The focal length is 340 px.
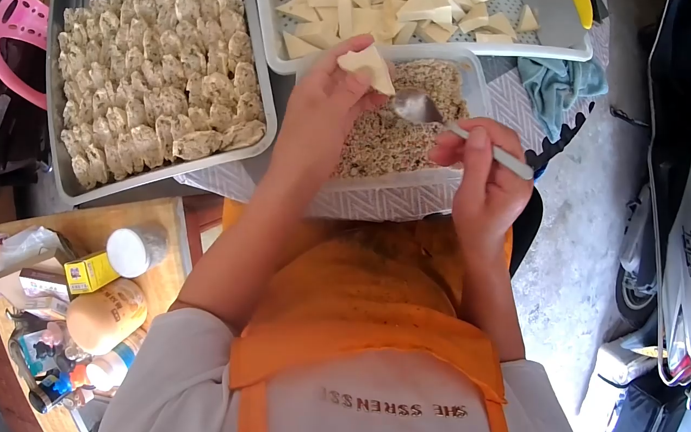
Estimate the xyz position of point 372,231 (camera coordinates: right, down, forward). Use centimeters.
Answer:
(3.9, 2.2, 48.0)

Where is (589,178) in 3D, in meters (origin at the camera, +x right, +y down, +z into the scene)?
(1.000, -0.161, 1.089)

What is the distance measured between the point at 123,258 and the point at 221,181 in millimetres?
230

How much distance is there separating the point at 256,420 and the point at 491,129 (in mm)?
260

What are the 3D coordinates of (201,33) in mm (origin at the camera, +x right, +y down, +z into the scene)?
(-170, -228, 338)

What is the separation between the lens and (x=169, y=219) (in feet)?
1.76

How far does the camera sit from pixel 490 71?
1.302 ft

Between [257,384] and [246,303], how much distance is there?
131 mm

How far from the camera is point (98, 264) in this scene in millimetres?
449

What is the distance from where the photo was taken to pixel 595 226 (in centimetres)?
114.0

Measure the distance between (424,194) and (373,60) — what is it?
21.2cm

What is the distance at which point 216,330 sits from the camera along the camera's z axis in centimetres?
29.1

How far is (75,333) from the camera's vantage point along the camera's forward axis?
396mm

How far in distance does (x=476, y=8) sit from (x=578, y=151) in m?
1.01

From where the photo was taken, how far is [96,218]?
523 millimetres

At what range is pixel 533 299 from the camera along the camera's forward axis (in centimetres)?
115.3

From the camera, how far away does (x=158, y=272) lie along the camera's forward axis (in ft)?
1.79
